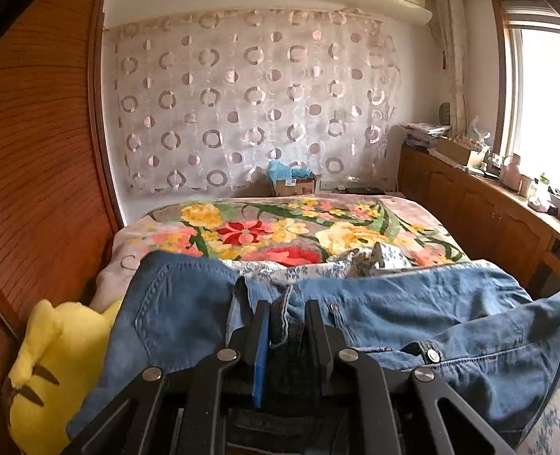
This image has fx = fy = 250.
the point at (x=490, y=279) camera range: 0.32 m
the point at (x=340, y=202) camera range: 1.23 m
the point at (x=145, y=172) z distance from camera: 1.67 m
d(the point at (x=340, y=202), the point at (x=145, y=172)): 1.42 m
depth of the point at (x=272, y=123): 1.68 m
far object the point at (x=197, y=168) vs the point at (x=210, y=212): the point at (x=197, y=168)
